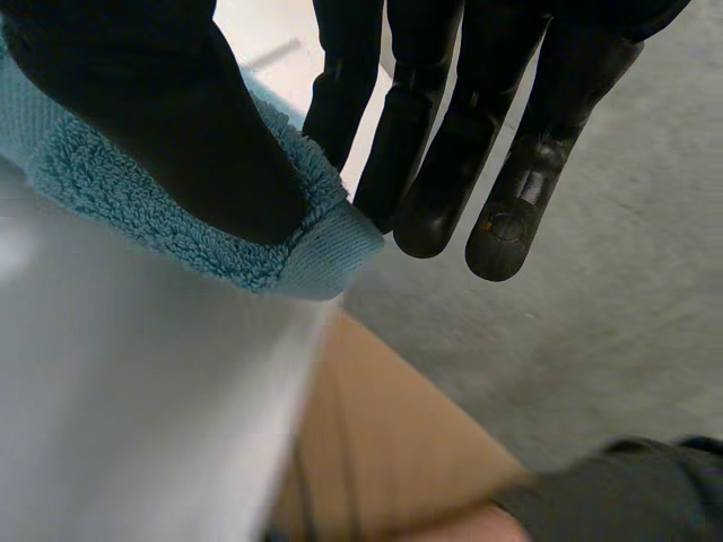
The camera sees pixel (x=298, y=32) at a depth of 39.8 cm.
The 3D distance between pixel (x=305, y=58) and pixel (x=313, y=54) comes to 1.9 cm.
From pixel (x=289, y=24) to pixel (x=298, y=32) it is 1.2 cm.
Pixel (x=301, y=40) and pixel (x=298, y=29) sit about 1.3 cm from each other.
